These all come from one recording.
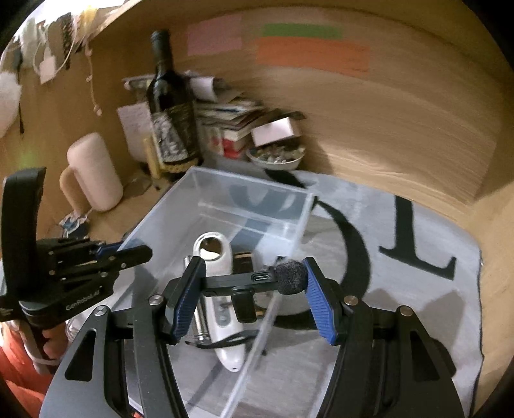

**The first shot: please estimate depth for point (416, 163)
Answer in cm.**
27.6 centimetres

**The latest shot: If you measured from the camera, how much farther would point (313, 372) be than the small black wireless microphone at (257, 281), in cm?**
3.6 centimetres

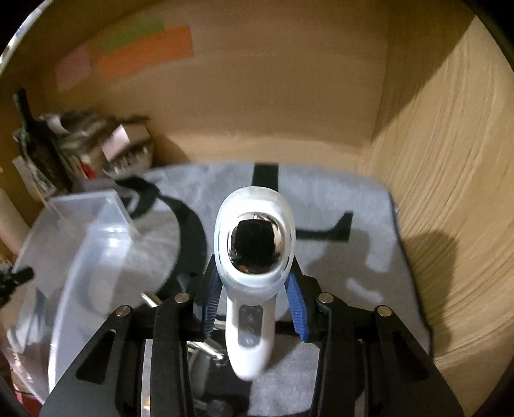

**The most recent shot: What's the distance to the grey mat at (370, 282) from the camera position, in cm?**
18.5 centimetres

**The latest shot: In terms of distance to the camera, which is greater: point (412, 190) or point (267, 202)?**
Point (412, 190)

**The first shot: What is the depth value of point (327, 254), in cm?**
24.1 centimetres

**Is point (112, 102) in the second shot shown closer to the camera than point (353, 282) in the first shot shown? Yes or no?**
No

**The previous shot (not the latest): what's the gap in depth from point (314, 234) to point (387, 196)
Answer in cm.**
4.1 centimetres

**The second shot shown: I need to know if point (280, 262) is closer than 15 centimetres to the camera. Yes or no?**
Yes

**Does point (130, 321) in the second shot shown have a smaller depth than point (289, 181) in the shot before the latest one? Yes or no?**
Yes

